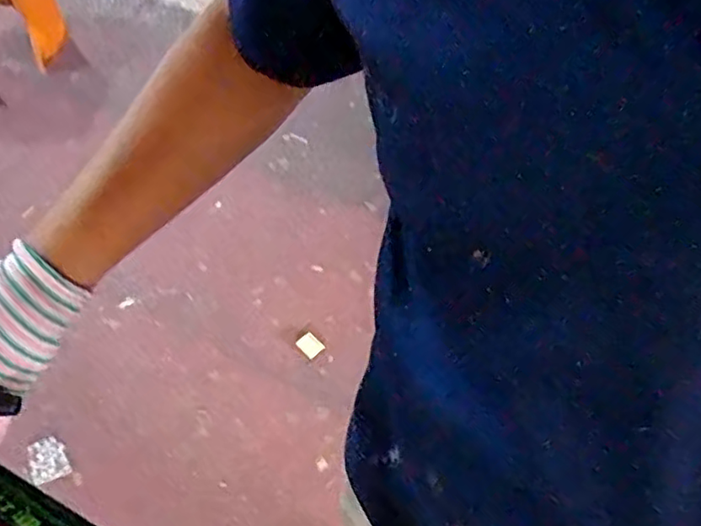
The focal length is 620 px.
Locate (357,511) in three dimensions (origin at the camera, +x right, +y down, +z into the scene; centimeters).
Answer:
(0.7, 23.0, 57.6)

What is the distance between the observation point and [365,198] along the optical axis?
209.1cm

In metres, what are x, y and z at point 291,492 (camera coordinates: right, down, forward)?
(-0.134, 0.518, 1.404)

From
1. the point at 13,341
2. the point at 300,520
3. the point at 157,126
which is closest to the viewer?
the point at 13,341

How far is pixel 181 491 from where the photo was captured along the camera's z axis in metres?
1.39

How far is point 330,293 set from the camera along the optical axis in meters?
1.76

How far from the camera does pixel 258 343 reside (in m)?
1.66

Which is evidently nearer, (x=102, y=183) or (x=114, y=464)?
(x=102, y=183)

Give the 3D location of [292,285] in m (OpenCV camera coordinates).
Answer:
(-0.165, 0.064, 1.775)

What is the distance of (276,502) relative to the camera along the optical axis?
1.39 m

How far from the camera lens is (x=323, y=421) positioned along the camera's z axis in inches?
58.83

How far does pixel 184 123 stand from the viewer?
452 mm

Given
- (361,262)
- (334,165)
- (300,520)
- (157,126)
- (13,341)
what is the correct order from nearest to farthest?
(13,341) < (157,126) < (300,520) < (361,262) < (334,165)

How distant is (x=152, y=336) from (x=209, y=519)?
0.55 metres

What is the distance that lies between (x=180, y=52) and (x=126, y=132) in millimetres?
72

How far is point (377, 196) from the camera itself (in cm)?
201.5

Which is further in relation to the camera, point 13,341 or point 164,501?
point 164,501

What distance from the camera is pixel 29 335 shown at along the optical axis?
1.321 ft

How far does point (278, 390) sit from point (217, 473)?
24.1cm

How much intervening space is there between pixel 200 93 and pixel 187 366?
54.46 inches

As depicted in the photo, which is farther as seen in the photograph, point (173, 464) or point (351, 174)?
point (351, 174)

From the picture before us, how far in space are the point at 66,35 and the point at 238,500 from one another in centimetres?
195.1

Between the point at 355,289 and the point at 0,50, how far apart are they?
1763 mm
